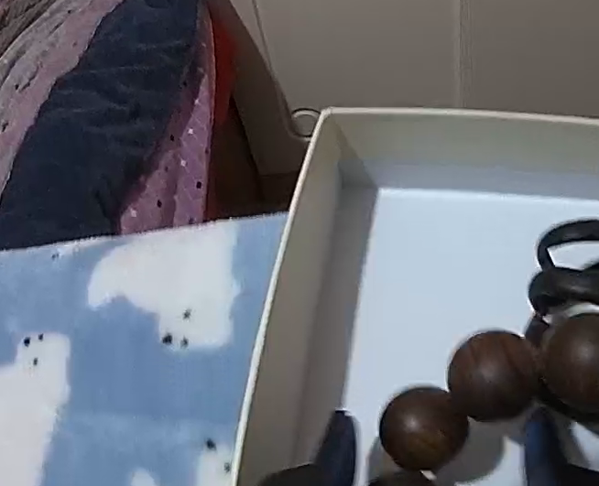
In terms of distance to the camera, between the surface at <256, 78> and the surface at <508, 401> the larger belongs to the surface at <256, 78>.
Of the surface at <137, 53> and the surface at <259, 59>, the more remote from the camera is the surface at <259, 59>.
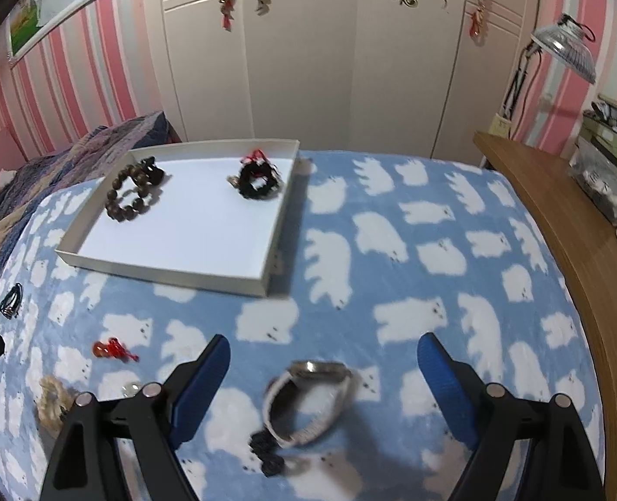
In terms of distance to the camera, between the surface at <175, 104> and the surface at <175, 312> the larger belongs to the surface at <175, 104>.
Of the surface at <331, 193> and the surface at <207, 240>, the more remote from the camera is the surface at <331, 193>.
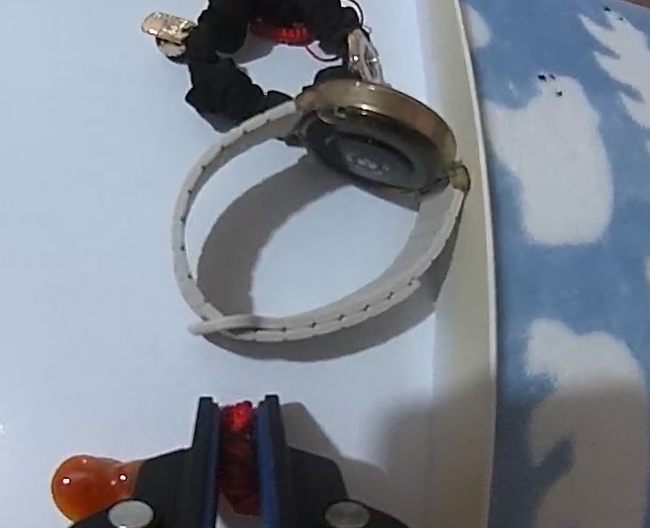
In terms of distance to the camera, between the surface at <583, 415> and the surface at <482, 23> the larger belongs to the surface at <482, 23>.
Of the surface at <299, 332> and the surface at <567, 279>, the more remote from the camera is the surface at <567, 279>.
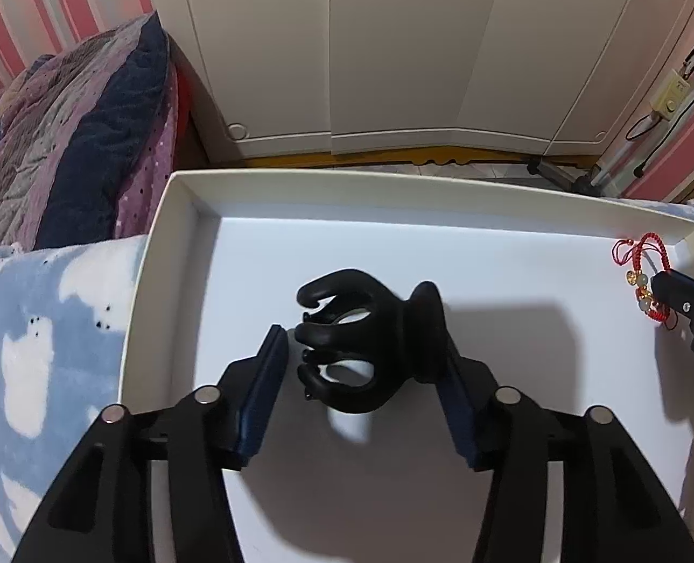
In terms of distance to the camera, between the surface at <111, 67> and the surface at <125, 307> the larger belongs to the surface at <111, 67>.
Of the surface at <429, 171> and the surface at <399, 112>, the more remote from the camera is the surface at <429, 171>.
